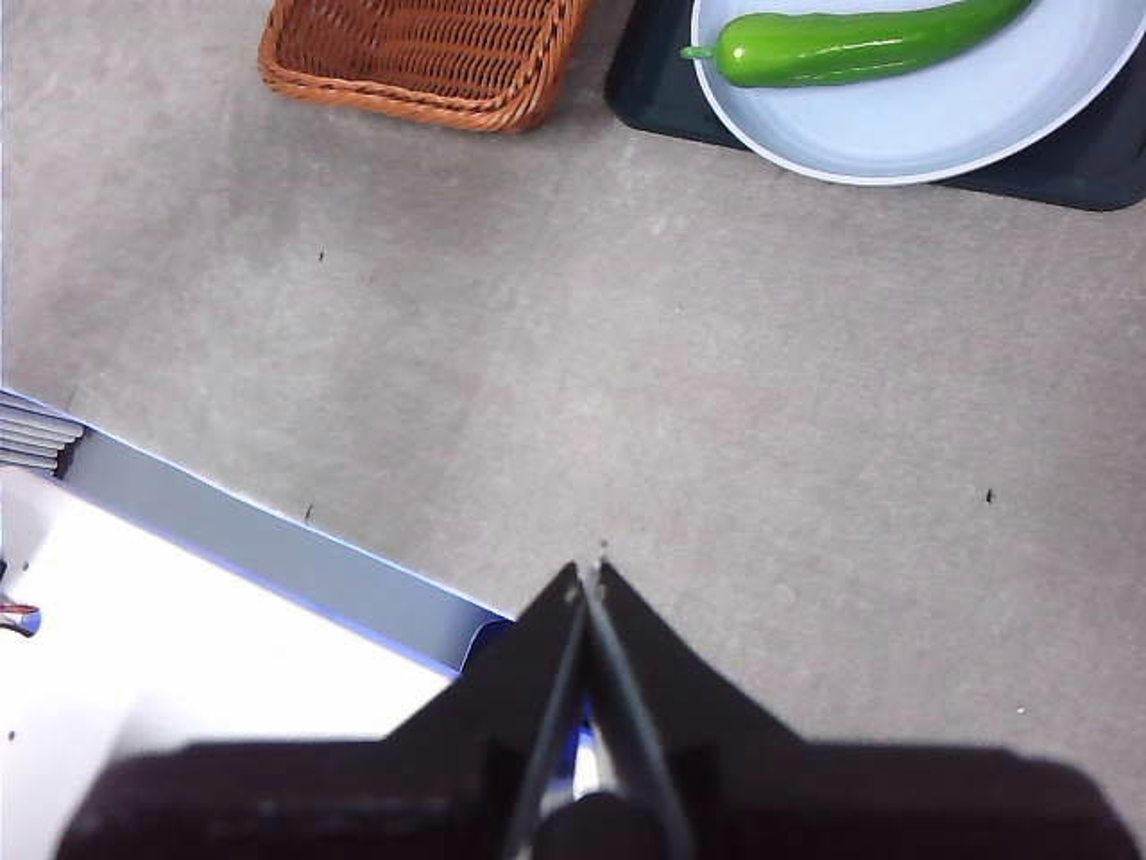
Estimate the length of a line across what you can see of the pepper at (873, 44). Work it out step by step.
Actual size ≈ 13.7 cm
Endpoints: (683, 56), (988, 37)
Apparent size = √((988 - 683)² + (56 - 37)²) = 306 px
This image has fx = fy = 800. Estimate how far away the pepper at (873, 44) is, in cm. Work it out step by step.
Distance = focal length · actual size / apparent size = 800 · 13.7 / 306 = 35.8 cm
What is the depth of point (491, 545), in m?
0.412
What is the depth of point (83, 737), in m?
0.479
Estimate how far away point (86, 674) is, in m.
0.489
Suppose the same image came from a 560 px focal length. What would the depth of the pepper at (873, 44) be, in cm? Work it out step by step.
Distance = focal length · actual size / apparent size = 560 · 13.7 / 306 = 25.1 cm
